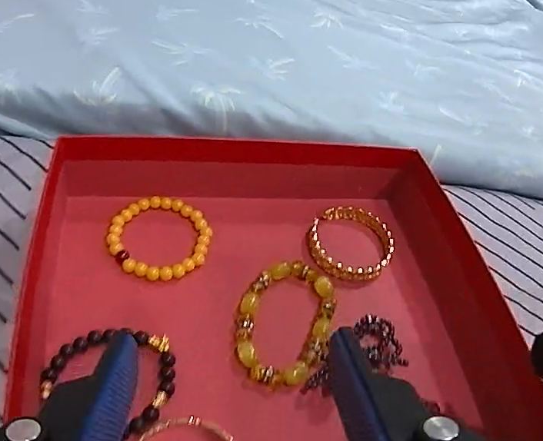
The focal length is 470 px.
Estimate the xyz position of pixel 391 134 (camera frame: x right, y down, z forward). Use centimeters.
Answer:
(9.6, -6.8, 36.5)

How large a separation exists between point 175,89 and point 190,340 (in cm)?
19.1

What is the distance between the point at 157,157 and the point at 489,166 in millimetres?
278

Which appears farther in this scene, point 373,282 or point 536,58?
point 536,58

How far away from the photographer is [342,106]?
0.373 metres

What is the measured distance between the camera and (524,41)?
68.5 cm

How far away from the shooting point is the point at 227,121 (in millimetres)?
341

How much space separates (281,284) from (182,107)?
0.151 metres

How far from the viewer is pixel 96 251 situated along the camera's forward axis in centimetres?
26.3

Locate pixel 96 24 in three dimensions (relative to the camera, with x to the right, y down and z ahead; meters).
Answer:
(-0.159, -0.182, 0.390)

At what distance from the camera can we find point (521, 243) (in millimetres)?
349

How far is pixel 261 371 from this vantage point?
0.228 meters

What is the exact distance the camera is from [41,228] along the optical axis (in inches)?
8.56

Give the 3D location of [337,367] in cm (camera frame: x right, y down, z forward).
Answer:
(1.7, 3.6, 11.3)

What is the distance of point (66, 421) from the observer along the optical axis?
78mm

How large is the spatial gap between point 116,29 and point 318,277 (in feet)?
0.950

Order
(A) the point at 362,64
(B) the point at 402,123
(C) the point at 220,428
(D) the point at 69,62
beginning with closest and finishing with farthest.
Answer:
(C) the point at 220,428, (D) the point at 69,62, (B) the point at 402,123, (A) the point at 362,64

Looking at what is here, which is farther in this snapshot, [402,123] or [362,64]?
[362,64]

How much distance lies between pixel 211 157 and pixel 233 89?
0.291 feet

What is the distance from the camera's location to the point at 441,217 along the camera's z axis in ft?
0.949

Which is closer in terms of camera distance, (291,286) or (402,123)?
(291,286)

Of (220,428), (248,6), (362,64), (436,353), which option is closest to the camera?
(220,428)

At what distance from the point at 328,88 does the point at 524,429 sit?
0.298 m
